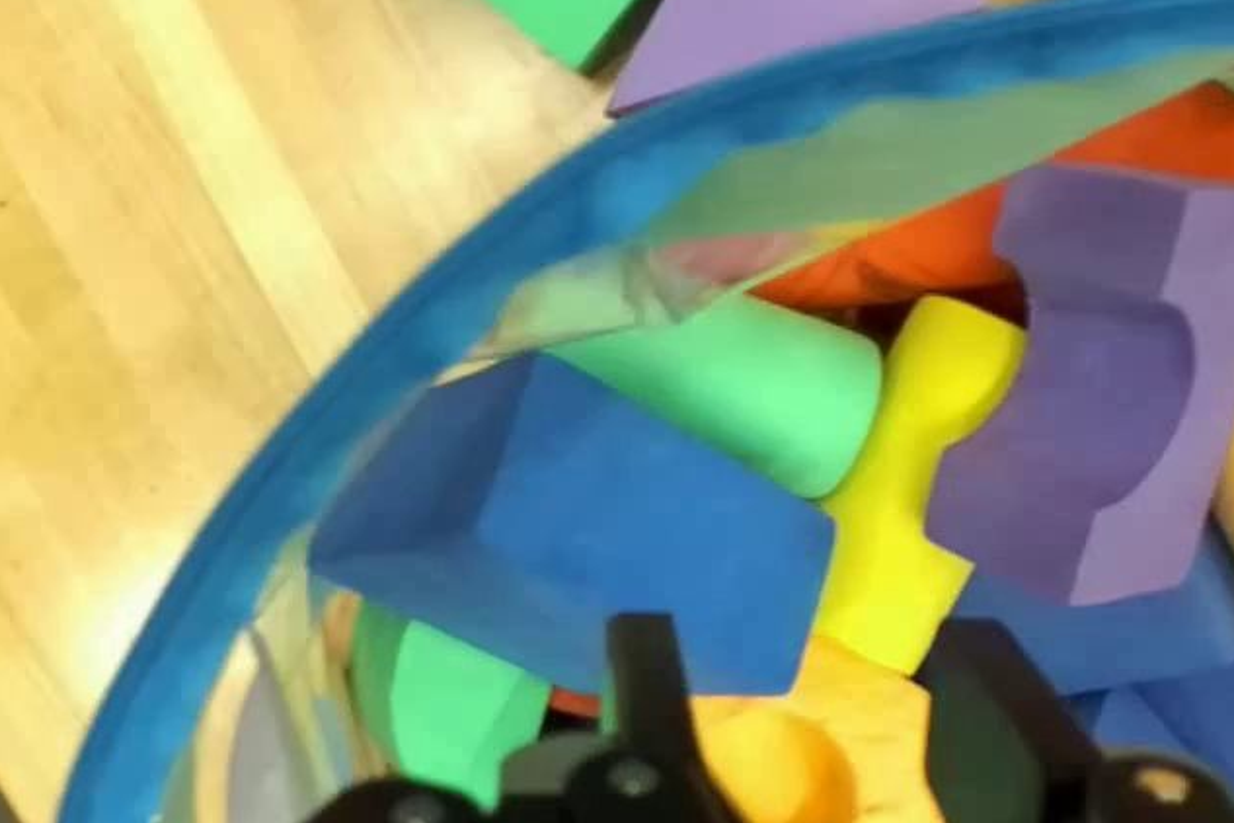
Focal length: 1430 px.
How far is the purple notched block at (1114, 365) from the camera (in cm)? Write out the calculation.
Real size ≈ 7.7 cm
Opposite edges: (1057, 602), (1160, 175)
Size in pixels = sqrt((1160 - 1057)^2 + (602 - 175)^2) = 439 px
Distance from the camera = focal length * real size / size in pixels = 1430 * 7.7 / 439 = 25.1 cm
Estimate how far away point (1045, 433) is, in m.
0.27
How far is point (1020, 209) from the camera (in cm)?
26.3
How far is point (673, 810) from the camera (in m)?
0.12
